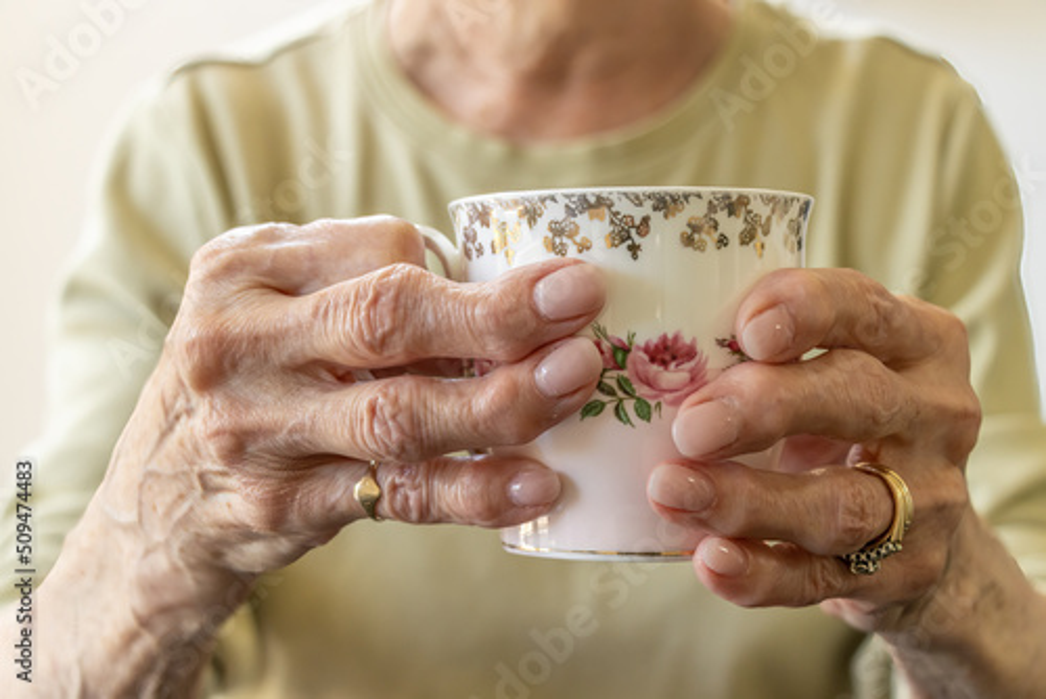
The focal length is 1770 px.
is the white teacup at column 632, row 337 over 97 millimeters wide
A. No B. Yes
A
In this image, is the gold ring at column 894, row 528 narrower than 10 millimeters?
A. Yes B. No
B
